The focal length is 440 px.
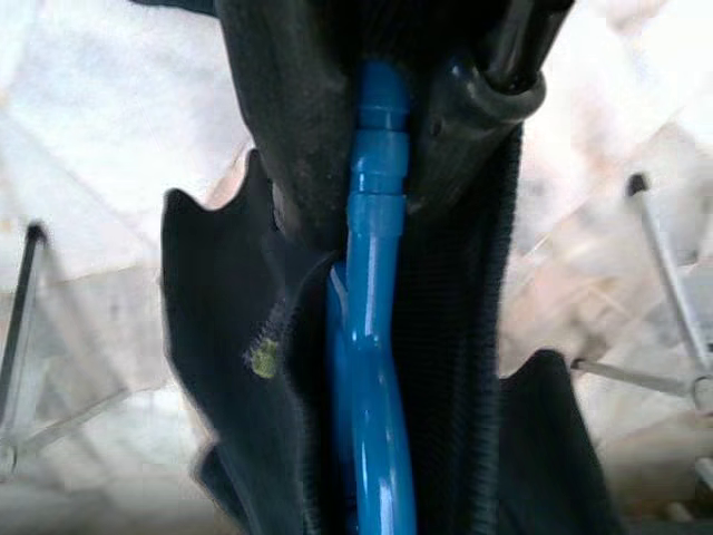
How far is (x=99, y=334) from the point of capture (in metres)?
0.941

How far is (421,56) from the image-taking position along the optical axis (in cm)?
7.1

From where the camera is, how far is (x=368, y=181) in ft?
0.214

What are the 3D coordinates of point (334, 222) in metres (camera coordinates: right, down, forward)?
(-0.003, -0.009, 0.077)

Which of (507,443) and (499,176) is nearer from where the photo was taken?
(499,176)

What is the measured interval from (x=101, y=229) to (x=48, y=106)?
0.710 feet

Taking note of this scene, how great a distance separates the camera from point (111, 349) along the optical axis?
37.92 inches

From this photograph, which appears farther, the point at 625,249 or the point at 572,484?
the point at 625,249

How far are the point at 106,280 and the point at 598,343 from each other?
3.572ft

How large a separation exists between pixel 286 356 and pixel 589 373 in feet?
3.974

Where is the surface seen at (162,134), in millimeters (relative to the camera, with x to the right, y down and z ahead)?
(-311, -229, 719)

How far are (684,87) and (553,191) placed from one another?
25.3cm

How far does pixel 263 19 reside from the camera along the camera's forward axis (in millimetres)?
68

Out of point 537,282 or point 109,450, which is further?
point 109,450

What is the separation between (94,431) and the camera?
1.128m

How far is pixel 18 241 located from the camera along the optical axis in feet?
2.646

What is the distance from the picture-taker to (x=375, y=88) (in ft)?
0.224
